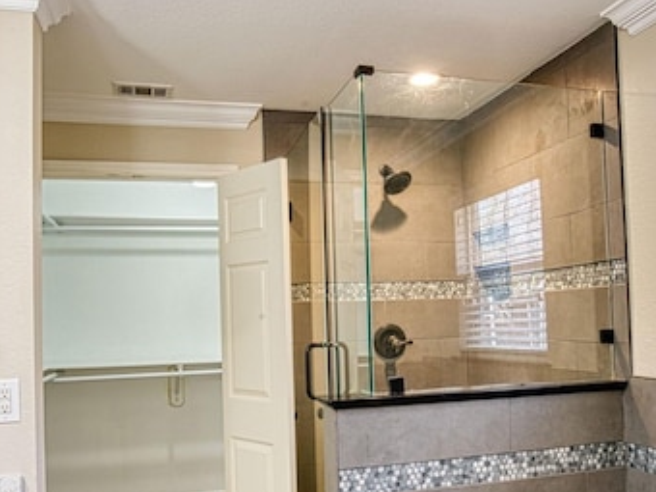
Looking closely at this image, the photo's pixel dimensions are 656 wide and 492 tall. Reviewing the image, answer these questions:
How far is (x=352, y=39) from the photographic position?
233cm

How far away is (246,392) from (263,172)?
1.06m

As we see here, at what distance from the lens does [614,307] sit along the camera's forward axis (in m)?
2.16

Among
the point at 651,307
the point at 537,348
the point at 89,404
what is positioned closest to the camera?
the point at 651,307

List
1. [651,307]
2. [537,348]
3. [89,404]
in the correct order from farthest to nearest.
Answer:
[89,404] > [537,348] > [651,307]

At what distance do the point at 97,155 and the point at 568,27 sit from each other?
7.25ft

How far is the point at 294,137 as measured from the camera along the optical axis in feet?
10.3

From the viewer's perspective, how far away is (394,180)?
2638 millimetres

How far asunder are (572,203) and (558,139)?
10.7 inches

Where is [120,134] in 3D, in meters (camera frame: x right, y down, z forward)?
(-1.06, -0.56, 2.97)

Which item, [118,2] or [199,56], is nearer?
[118,2]

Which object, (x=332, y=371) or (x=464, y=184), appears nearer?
(x=332, y=371)

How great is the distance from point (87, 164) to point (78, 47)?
716mm

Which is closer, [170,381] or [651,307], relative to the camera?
[651,307]

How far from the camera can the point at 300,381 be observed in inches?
113

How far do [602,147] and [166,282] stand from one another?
3086mm

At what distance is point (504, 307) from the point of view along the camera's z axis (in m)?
2.56

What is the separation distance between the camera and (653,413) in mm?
1980

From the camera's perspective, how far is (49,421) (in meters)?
3.97

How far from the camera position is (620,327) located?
2132 millimetres

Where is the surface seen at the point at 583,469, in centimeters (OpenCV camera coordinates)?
(94, 82, 207)

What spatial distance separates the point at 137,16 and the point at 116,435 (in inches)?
120

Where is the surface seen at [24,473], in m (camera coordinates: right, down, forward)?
(-0.91, 0.68, 1.67)
